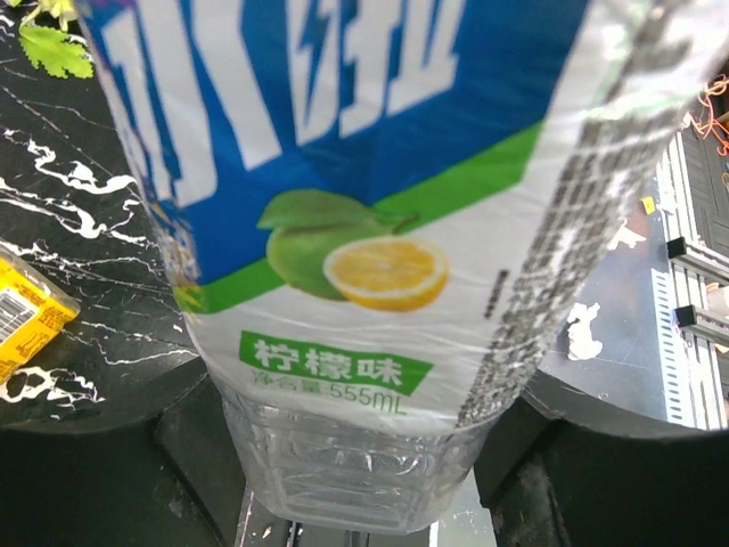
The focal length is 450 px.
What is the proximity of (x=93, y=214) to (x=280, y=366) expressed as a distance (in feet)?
1.205

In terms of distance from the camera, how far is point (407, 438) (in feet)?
0.277

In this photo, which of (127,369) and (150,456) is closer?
(150,456)

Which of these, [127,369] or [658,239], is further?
[658,239]

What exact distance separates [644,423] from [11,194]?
1.417 ft

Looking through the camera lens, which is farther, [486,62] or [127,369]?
[127,369]

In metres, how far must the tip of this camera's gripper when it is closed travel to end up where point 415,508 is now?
0.056

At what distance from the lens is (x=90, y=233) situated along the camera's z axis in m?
0.360

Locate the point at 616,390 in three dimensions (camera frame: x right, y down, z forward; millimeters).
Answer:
(310, 139, 545)

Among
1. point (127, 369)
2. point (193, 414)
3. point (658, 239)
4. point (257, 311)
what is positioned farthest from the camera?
point (658, 239)

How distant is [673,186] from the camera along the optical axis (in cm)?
75.6

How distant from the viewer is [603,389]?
53.5cm

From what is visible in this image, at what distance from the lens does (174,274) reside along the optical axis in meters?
0.065

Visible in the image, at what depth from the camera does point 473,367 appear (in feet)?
0.225

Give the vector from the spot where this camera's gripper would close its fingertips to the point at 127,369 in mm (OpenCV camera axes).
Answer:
(-183, 52, 192)

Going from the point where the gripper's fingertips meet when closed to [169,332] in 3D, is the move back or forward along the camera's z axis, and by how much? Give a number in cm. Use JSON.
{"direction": "forward", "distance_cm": 21.3}

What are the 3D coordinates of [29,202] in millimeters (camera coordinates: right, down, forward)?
(-267, -60, 347)

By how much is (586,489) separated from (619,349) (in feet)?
1.936

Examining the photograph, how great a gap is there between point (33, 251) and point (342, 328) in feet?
1.233

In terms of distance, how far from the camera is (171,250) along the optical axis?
0.062 metres

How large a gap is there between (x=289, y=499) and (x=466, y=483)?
0.363 m

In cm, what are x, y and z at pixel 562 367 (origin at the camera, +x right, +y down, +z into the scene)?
(22.9, 10.5, 51.7)

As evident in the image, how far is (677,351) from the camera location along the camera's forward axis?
618 mm

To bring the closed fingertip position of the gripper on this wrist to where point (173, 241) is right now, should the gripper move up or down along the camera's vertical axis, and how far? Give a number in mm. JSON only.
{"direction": "up", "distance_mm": 24}

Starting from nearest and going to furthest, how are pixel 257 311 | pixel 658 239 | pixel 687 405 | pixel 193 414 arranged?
pixel 257 311 → pixel 193 414 → pixel 687 405 → pixel 658 239

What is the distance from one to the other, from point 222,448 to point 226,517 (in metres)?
0.019

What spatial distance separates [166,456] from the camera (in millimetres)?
73
